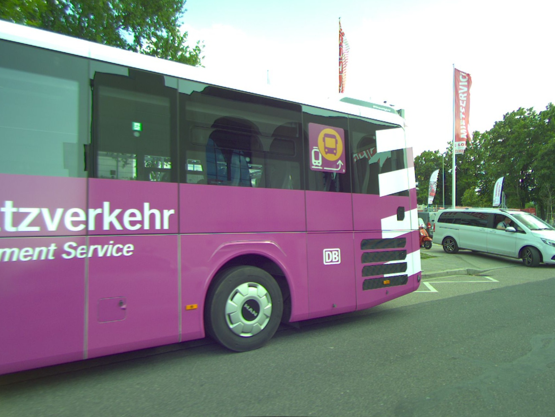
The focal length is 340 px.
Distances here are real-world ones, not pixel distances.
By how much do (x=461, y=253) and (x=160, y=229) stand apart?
13.2 m

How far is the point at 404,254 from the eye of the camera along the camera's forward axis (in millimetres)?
5445

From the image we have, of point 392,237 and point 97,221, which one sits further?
point 392,237

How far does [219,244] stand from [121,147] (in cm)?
271

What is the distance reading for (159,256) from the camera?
3521 mm

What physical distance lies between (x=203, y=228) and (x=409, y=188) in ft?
11.6

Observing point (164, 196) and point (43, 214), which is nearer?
point (43, 214)

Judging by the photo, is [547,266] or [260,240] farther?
[547,266]

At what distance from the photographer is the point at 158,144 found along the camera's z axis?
573 centimetres

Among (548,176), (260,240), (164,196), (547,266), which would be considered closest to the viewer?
(164,196)

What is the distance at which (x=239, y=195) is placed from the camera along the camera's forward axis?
4.03 m

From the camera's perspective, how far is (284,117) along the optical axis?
14.9ft

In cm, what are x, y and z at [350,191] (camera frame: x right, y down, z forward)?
(105, -23, 493)

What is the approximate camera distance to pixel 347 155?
4.98 metres

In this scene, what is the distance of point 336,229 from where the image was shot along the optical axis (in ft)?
15.6

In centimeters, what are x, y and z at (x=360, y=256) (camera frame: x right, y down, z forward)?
(123, 68, 503)

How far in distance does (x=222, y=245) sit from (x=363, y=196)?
231cm

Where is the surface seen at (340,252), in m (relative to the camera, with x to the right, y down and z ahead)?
(0.86, 0.58, 4.67)

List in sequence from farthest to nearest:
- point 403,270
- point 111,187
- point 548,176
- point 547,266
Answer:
point 548,176, point 547,266, point 403,270, point 111,187

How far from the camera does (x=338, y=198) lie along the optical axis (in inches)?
190

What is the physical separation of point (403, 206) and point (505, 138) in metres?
77.5

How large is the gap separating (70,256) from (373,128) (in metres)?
4.35

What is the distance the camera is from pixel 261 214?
13.6ft
